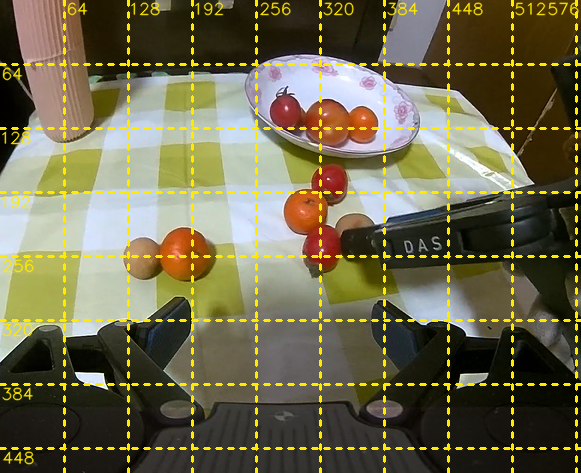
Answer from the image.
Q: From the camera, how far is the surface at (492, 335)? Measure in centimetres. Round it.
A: 24 cm
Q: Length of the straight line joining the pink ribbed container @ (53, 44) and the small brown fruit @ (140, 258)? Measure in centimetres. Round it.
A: 20 cm
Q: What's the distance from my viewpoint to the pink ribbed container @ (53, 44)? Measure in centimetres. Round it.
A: 21 cm
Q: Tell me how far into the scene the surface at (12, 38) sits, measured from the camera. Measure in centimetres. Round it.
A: 27 cm
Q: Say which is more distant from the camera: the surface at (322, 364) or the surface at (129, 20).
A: the surface at (129, 20)
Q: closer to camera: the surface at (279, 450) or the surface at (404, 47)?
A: the surface at (279, 450)
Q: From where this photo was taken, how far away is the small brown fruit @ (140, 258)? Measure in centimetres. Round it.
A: 21 cm
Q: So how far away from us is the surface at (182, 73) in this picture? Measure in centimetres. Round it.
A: 39 cm
